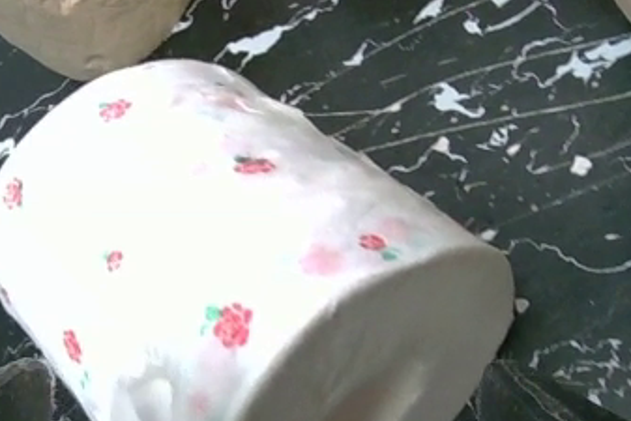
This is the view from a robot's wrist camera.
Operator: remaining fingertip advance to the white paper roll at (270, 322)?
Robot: The white paper roll at (270, 322): 0.7 centimetres.
